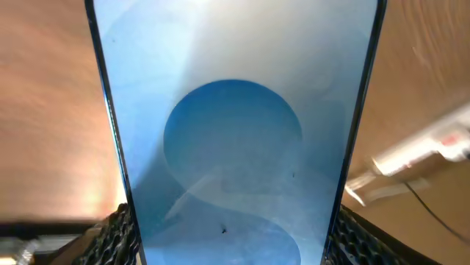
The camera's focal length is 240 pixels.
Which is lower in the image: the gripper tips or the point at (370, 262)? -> The point at (370, 262)
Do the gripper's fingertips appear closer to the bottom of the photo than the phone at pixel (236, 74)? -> Yes
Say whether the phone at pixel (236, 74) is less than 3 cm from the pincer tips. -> No
